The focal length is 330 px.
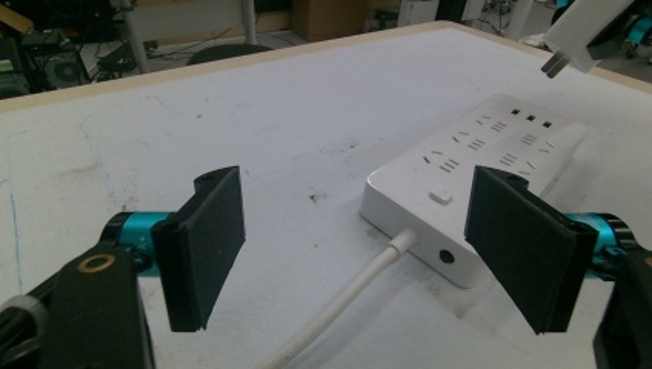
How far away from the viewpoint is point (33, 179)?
0.781 feet

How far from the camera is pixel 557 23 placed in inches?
9.27

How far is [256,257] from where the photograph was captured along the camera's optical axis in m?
0.200

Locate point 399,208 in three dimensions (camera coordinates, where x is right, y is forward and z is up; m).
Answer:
(0.044, 0.200, -0.014)

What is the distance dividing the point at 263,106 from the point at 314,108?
52 mm

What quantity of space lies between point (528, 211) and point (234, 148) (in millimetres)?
242

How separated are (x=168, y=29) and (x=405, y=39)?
1.414 meters

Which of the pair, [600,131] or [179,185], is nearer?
[179,185]

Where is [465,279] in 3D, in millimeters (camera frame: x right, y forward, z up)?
(78, 187, -53)

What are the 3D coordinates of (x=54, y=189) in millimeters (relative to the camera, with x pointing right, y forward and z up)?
(-190, 232, -4)

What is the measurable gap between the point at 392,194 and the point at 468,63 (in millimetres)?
366

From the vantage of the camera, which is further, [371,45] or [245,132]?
[371,45]

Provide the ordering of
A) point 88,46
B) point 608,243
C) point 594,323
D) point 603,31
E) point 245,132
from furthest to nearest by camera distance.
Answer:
point 88,46
point 245,132
point 603,31
point 594,323
point 608,243

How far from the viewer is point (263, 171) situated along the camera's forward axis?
0.263m

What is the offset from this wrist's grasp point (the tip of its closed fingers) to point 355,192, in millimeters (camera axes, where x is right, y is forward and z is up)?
(13, 136, 1)

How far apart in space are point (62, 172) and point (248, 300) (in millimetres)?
183

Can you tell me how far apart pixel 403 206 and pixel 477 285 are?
6.3 centimetres

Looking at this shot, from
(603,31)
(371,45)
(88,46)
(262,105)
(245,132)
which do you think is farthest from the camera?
(88,46)

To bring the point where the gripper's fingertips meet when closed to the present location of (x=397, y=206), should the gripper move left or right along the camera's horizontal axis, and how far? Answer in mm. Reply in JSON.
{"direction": "right", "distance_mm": 33}

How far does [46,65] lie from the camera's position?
1238 millimetres

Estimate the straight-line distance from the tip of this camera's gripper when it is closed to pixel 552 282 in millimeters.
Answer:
59

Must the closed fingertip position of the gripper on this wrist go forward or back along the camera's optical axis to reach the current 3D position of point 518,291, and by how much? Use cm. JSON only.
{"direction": "back", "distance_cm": 2.9}

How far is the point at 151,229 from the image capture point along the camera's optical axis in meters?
0.071

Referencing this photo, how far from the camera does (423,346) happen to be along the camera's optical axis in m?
0.166

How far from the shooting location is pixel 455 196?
0.210 meters

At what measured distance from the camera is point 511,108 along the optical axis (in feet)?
1.015

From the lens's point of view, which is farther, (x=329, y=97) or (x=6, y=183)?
(x=329, y=97)
